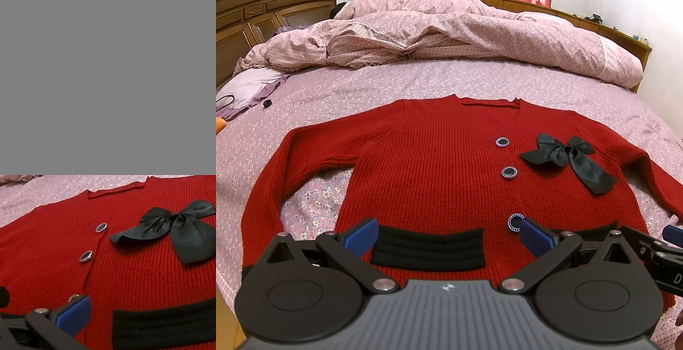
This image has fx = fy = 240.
At what distance from the camera does the small red knit cardigan @ <158, 272> appear, in cm?
Answer:
26.6 cm.
In terms of depth, which comes first from the camera: the black bow @ <178, 230> or point <102, 347>?
Answer:
Point <102, 347>.
Depth comparison between point <34, 215> and point <146, 199>: which is farther?
Answer:
Point <34, 215>.
Estimate the camera's range to point <203, 237>. Use cm.
Answer:
27.3 cm.
